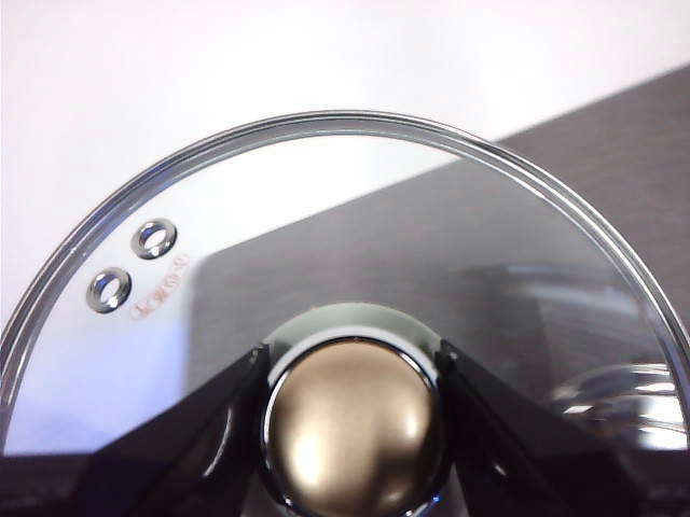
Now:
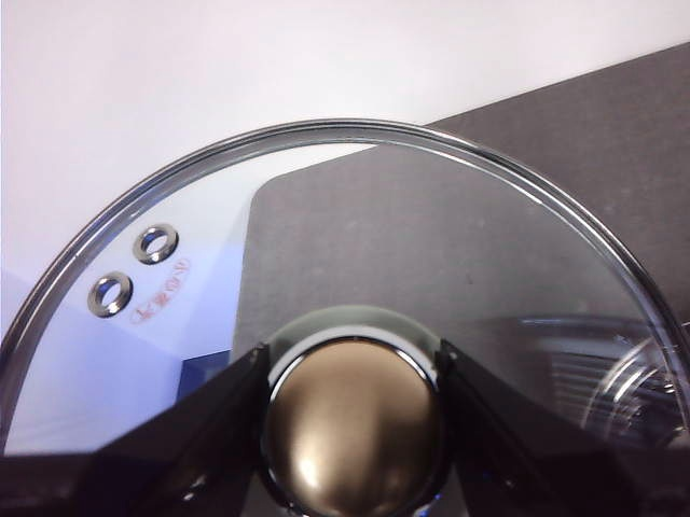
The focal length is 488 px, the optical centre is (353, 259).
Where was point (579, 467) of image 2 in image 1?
on the gripper
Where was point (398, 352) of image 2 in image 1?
moved
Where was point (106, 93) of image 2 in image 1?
[26, 189]
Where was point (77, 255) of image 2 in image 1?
moved
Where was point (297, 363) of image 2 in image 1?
moved
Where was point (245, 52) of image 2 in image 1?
[163, 144]
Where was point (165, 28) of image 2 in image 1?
[82, 127]
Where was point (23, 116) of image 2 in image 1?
out of view
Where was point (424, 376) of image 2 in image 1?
moved
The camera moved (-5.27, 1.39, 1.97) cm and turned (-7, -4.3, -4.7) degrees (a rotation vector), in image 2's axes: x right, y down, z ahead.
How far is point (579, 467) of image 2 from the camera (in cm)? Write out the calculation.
In image 1: it moves with the camera, so can't triangulate
Depth ≈ 6.7 cm
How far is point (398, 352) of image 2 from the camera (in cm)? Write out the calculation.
In image 1: it moved, so can't triangulate
Depth ≈ 10.8 cm
